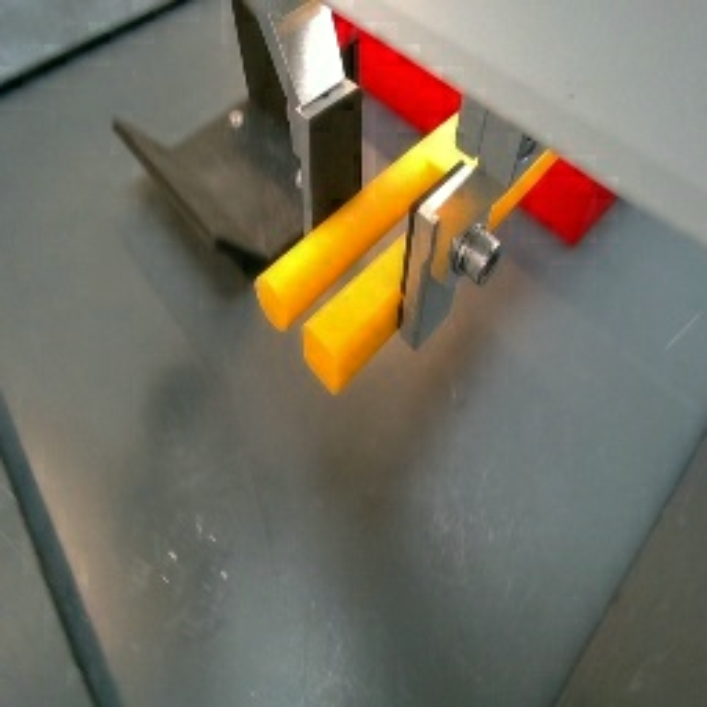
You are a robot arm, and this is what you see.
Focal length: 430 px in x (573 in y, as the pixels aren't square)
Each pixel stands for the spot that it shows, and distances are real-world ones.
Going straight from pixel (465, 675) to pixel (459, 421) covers 8 centimetres.
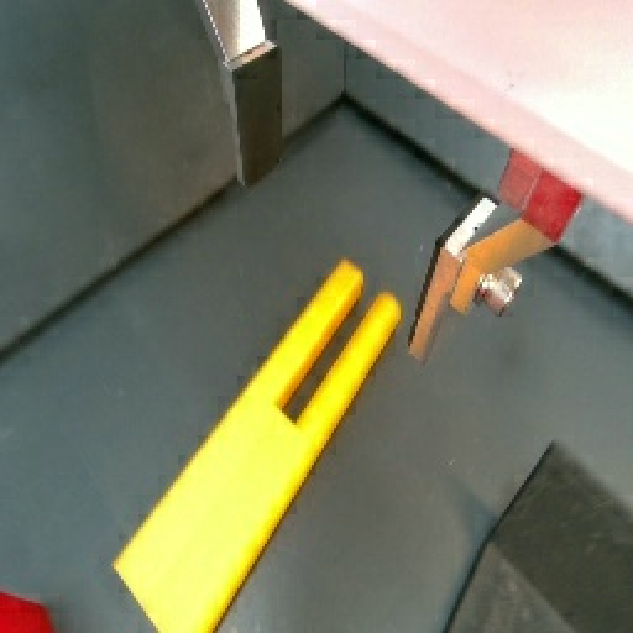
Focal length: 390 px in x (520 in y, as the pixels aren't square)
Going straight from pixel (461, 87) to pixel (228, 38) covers 11 centimetres.
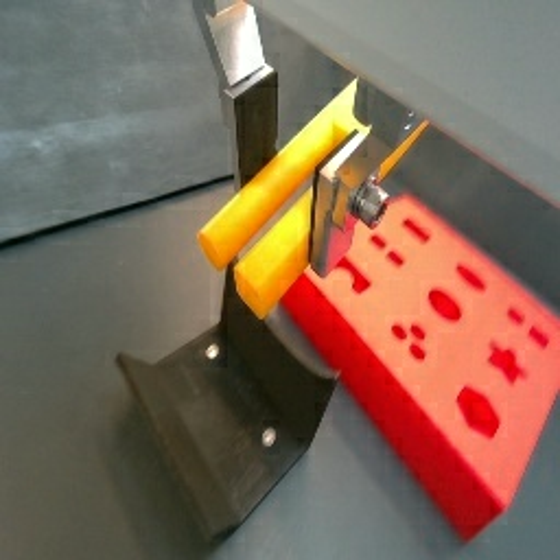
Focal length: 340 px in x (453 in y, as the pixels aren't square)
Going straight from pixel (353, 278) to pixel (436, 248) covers 13 centimetres.
